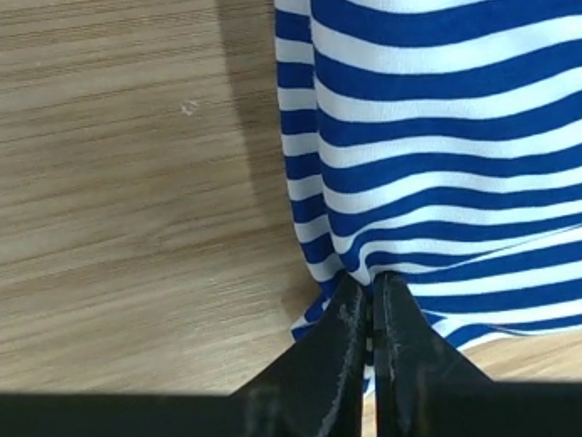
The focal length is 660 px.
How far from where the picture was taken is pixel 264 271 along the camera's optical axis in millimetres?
145

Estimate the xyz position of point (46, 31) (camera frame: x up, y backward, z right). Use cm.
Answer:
(3.0, -11.2, -3.9)

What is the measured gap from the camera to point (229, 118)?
0.418 feet

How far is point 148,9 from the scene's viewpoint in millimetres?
115

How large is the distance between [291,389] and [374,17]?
6.5cm

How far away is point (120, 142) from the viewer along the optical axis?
124 mm

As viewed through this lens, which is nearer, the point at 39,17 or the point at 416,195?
the point at 39,17

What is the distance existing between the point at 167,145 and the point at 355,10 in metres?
0.043

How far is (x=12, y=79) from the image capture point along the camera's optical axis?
11.4 cm

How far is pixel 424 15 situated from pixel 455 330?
0.262 ft

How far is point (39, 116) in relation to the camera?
0.118 metres

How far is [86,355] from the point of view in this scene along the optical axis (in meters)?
0.143

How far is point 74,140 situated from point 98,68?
1.4 centimetres

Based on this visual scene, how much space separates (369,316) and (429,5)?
57 millimetres

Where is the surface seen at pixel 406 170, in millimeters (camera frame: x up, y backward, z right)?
(9, -129, 23)

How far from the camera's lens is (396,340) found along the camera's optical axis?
100mm

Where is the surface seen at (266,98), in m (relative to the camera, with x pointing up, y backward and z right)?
(0.023, -0.128, -0.004)

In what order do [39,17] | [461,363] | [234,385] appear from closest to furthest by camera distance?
[461,363], [39,17], [234,385]

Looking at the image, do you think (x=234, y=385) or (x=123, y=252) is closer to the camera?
(x=123, y=252)

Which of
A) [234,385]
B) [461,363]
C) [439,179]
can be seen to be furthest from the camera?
[234,385]

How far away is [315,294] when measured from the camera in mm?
152

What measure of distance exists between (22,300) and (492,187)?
0.096 meters

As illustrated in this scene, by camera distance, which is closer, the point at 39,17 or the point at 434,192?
the point at 39,17
